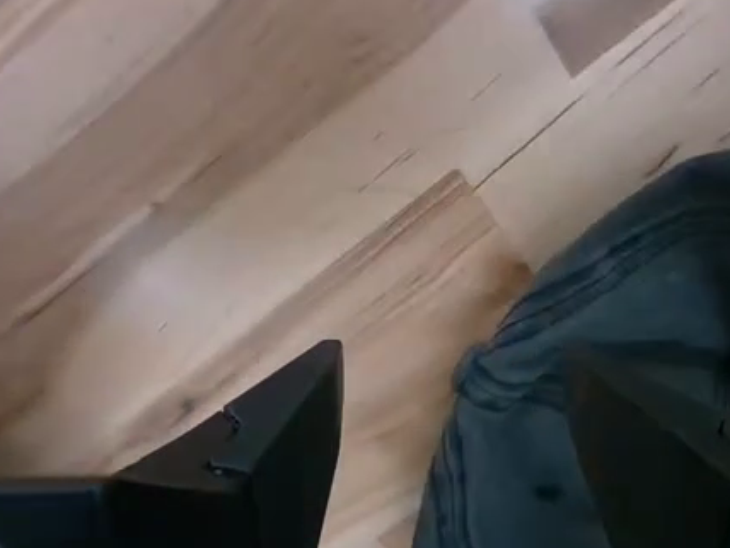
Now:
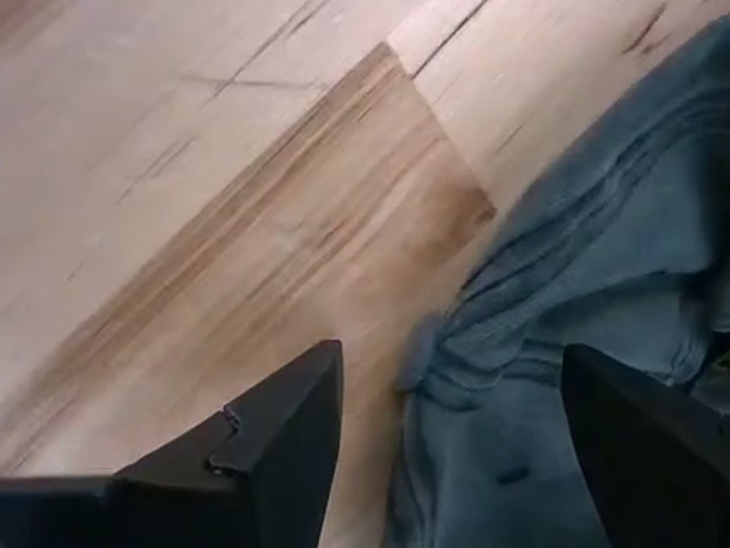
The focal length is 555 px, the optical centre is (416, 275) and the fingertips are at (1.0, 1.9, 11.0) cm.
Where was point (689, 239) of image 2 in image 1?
[702, 321]
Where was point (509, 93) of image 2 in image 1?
[546, 200]
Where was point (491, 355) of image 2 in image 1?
[510, 373]
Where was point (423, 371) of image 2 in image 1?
[463, 377]
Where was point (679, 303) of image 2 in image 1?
[713, 379]
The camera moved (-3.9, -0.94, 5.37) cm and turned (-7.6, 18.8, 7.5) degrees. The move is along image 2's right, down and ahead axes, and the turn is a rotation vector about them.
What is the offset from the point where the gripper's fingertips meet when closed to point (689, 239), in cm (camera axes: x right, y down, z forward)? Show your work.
Match in image 1: (702, 321)
Lens distortion: small
Corrected for the turn = (702, 321) rotated by (7.6, -18.8, -7.5) degrees = (498, 223)
Disparity in x = 498 - 689 = -191 px
Pixels from centre = 498 - 416 = 82 px
Depth = (focal length × move right - pixels from centre × move ahead) / disparity = (555 × (-3.9) - 82 × 5.37) / (-191) = (-2164.5 - 440.34) / (-191) = -2604.84 / (-191) = 13.6 cm
Right of the camera = (x - centre x) × depth / focal length = (689 - 416) × 13.6 / 555 = 6.7 cm
Down from the camera = (y - centre y) × depth / focal length = (239 - 275) × 13.6 / 555 = -0.9 cm
Offset = (right, down, depth) - fingertips = (6.7, -0.9, 13.6) - (1.0, 1.9, 11.0) = (5.7, -2.8, 2.6) cm
Between the fingers? no
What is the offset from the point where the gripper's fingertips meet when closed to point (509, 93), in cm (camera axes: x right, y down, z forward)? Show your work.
Match in image 1: (546, 200)
Lens distortion: small
Corrected for the turn = (546, 200) rotated by (7.6, -18.8, -7.5) degrees = (347, 120)
Disparity in x = 347 - 509 = -162 px
Pixels from centre = 347 - 416 = -69 px
Depth = (focal length × move right - pixels from centre × move ahead) / disparity = (555 × (-3.9) - (-69) × 5.37) / (-162) = (-2164.5 - (-370.53)) / (-162) = -1793.97 / (-162) = 11.1 cm
Right of the camera = (x - centre x) × depth / focal length = (509 - 416) × 11.1 / 555 = 1.9 cm
Down from the camera = (y - centre y) × depth / focal length = (93 - 275) × 11.1 / 555 = -3.6 cm
Offset = (right, down, depth) - fingertips = (1.9, -3.6, 11.1) - (1.0, 1.9, 11.0) = (0.9, -5.5, 0.1) cm
Between the fingers? no
